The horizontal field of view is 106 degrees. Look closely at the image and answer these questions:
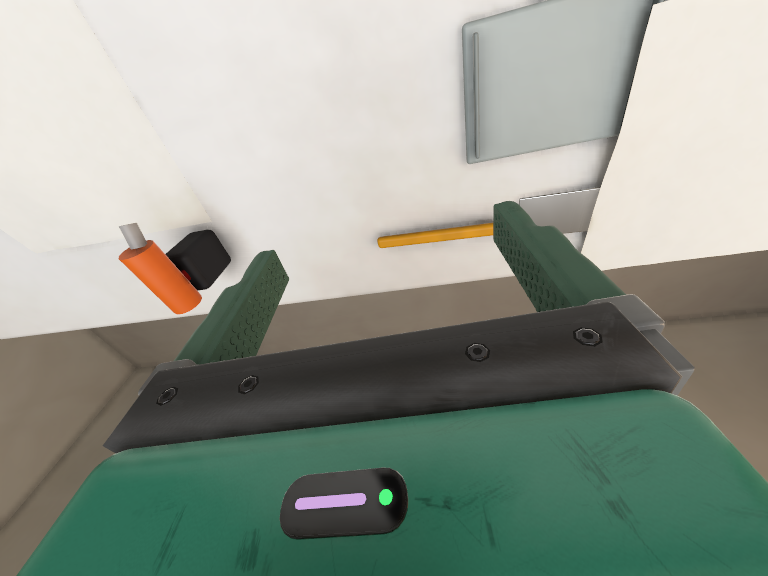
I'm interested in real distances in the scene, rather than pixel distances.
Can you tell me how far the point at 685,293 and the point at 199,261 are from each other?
1864 millimetres

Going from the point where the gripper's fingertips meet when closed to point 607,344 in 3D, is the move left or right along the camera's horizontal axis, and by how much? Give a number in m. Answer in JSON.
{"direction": "right", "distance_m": 0.042}

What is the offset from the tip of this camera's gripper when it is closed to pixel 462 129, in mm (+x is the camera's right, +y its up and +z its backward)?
(84, 145, -158)

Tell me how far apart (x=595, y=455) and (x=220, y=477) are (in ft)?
0.19

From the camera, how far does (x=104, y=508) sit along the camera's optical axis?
0.164 ft

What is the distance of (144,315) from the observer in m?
0.53

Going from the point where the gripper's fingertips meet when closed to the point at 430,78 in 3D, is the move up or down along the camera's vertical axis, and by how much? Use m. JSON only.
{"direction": "up", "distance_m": 0.180}

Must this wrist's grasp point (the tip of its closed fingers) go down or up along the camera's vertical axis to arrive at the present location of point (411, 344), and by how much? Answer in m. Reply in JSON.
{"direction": "down", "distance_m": 0.035}

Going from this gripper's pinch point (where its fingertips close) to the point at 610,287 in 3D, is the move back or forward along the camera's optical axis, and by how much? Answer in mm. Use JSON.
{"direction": "back", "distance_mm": 70}

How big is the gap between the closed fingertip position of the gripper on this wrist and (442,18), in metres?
0.24

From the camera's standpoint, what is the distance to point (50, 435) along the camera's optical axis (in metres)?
1.54

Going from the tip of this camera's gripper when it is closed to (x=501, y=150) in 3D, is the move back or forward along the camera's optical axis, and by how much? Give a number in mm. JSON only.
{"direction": "forward", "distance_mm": 162}

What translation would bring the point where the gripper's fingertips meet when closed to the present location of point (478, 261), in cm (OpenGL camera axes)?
(13.4, 1.5, -26.2)

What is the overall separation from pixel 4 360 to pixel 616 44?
241.2 cm

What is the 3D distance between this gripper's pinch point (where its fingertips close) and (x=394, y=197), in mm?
229

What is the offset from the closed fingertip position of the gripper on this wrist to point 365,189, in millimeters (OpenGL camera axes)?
(-22, 98, -206)

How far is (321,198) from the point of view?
368 millimetres

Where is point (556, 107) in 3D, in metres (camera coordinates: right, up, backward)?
(0.168, 0.176, -0.285)

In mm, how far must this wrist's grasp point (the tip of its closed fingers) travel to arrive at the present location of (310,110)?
239

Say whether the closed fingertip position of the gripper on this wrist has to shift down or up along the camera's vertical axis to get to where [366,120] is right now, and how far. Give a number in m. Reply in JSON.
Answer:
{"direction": "up", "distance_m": 0.155}
